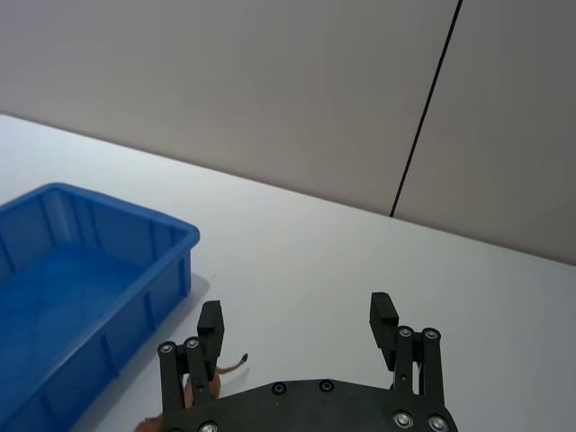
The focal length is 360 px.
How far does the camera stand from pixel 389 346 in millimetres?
148

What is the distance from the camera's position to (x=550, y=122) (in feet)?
1.312

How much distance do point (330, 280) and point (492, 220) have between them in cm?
25.5

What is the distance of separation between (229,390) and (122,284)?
0.152 m

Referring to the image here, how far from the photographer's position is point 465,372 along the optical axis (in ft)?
1.013

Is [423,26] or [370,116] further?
[370,116]

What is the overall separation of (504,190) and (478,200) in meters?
0.032

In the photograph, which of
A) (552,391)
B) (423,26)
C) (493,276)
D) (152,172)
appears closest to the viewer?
(552,391)

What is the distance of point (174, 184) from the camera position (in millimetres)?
526

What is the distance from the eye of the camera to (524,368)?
1.043 feet

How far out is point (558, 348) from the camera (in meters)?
0.341

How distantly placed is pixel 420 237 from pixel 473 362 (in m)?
0.194

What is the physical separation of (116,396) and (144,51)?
1.546 feet

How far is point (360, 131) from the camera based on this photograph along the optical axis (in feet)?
1.572

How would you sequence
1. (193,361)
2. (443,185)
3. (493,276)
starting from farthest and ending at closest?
1. (443,185)
2. (493,276)
3. (193,361)

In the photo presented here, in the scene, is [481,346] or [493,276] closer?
[481,346]

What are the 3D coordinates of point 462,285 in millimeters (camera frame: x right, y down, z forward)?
(203, 80, 405)

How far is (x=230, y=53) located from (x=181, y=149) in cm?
18.4

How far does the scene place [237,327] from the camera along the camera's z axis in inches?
12.69

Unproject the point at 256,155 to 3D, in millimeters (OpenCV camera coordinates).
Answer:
(-46, -95, 550)

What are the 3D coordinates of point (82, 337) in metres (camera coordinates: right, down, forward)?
(-0.125, 0.075, 0.216)

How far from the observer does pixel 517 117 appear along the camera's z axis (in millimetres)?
409

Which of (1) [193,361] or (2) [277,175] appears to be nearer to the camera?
(1) [193,361]
